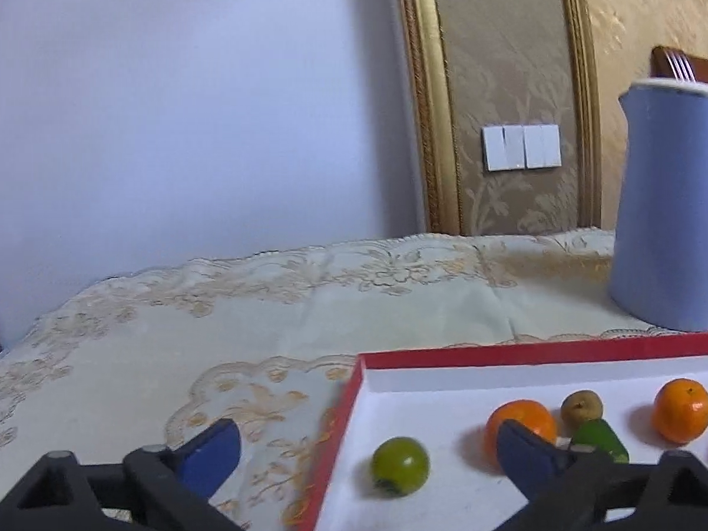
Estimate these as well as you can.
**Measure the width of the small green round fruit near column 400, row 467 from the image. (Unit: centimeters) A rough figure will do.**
About 3 centimeters.

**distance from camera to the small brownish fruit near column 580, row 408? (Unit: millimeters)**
About 254 millimeters.

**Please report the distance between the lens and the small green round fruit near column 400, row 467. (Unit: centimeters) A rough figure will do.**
About 23 centimeters.

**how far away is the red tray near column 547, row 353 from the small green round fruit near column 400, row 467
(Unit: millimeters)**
About 147 millimeters.

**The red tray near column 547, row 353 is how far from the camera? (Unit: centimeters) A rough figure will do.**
About 31 centimeters.

